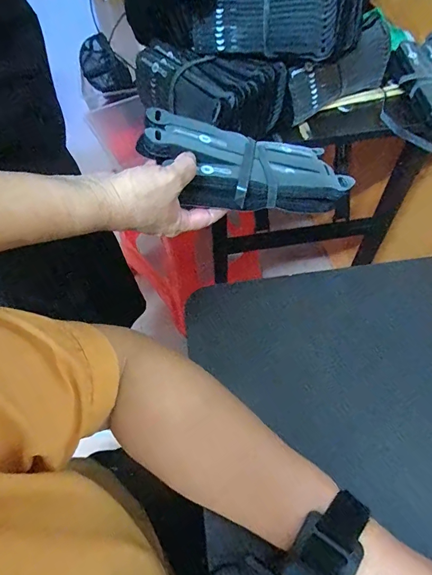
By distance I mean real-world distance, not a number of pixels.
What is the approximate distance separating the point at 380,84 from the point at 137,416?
2.069ft

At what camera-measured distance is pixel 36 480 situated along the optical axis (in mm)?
209

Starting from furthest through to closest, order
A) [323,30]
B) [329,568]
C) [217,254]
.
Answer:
[217,254] → [323,30] → [329,568]

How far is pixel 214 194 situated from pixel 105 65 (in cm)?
107.4

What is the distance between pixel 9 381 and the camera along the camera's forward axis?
0.203 metres

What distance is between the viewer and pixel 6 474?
7.50 inches

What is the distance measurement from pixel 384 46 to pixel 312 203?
0.348m

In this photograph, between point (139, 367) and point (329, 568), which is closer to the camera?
point (329, 568)

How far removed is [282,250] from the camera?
2.533 ft

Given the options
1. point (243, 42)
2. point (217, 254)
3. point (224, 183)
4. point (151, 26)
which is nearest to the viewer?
point (224, 183)

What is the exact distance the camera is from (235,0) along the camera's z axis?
0.474m

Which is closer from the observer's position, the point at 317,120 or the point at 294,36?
the point at 294,36

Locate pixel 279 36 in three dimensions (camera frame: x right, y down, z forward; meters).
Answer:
(0.081, -0.323, 0.471)

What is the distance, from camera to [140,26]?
567 mm

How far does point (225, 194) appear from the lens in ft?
1.232

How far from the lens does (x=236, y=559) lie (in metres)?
0.268

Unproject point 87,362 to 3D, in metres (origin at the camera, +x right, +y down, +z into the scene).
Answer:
(-0.089, 0.052, 0.255)

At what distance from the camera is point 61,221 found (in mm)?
274

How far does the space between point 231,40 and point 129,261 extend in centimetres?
89.3

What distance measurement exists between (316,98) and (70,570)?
1.958 ft

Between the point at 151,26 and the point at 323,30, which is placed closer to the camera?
the point at 323,30

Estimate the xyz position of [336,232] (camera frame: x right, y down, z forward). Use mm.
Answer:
(249, -113, 755)
